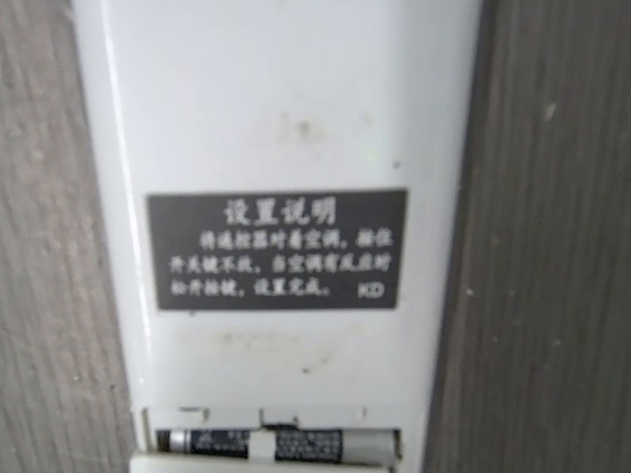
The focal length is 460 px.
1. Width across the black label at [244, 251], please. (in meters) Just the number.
0.016
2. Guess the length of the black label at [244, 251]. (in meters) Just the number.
0.036
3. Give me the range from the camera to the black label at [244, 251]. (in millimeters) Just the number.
67
